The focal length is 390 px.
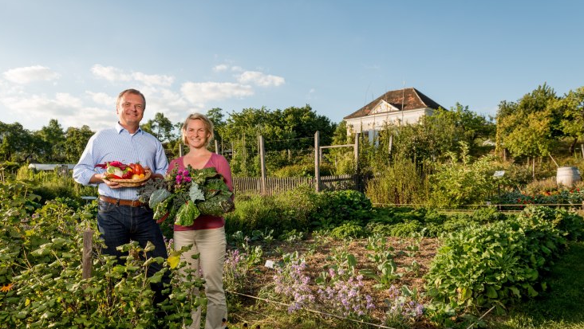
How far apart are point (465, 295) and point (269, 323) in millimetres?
1796

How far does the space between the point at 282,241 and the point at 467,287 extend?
2886 mm

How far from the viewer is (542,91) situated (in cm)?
2582

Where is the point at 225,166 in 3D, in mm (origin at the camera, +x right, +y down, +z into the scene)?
(-452, 16, 2613)

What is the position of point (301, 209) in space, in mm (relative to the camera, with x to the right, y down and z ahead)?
(182, 819, 7065)

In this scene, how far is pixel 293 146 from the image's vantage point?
25.8 metres

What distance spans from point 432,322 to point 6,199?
327cm

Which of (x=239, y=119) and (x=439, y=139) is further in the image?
(x=239, y=119)

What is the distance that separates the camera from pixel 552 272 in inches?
187

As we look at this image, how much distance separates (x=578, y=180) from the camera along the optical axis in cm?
1421

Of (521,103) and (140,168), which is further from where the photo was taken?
(521,103)

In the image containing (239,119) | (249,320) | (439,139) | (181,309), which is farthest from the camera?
(239,119)

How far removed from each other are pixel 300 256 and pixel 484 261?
207 centimetres

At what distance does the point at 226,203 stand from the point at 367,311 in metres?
1.65

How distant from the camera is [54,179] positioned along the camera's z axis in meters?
11.9

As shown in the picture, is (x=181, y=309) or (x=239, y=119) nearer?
(x=181, y=309)

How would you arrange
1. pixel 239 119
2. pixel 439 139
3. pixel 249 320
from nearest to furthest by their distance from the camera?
pixel 249 320 < pixel 439 139 < pixel 239 119

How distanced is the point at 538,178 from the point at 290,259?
1685cm

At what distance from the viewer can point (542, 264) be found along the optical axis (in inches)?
161

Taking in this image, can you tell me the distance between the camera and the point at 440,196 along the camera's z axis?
953cm

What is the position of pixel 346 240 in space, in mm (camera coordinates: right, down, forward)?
(802, 1114, 5668)

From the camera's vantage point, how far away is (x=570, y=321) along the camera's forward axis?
11.5ft

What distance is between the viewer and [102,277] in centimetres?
192
